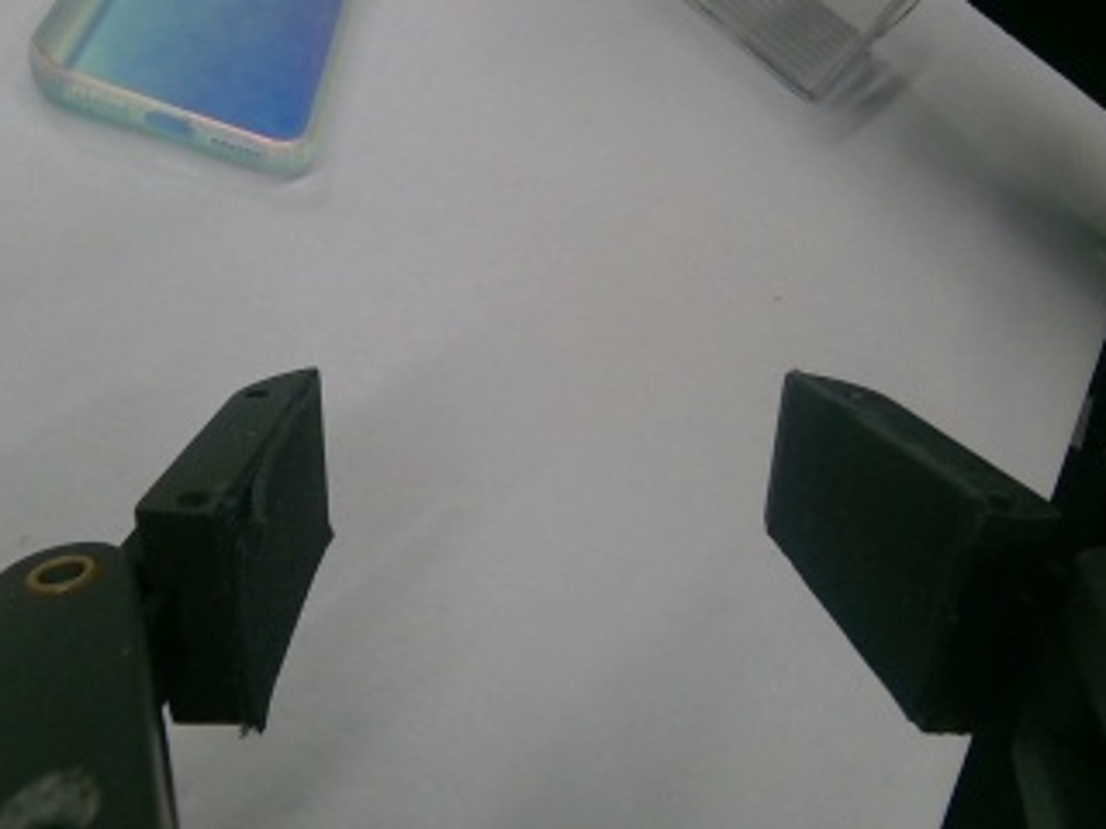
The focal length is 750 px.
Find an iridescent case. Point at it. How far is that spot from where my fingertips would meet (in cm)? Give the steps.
Where the fingertips would meet: pixel (541, 457), depth ≈ 11.2 cm
Iridescent case: pixel (195, 70), depth ≈ 21.3 cm
Forward = object depth − fingertip depth = 21.3 − 11.2 = 10.1 cm
Right of the fingertips ≈ -8.9 cm
Down from the fingertips ≈ -10.5 cm
Straight-line distance = √(forward² + right² + down²) = √(10.1² + (-8.9)² + (-10.5)²) = 17.1 cm
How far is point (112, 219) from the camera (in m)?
0.18
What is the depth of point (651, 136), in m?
0.28
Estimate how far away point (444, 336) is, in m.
0.20
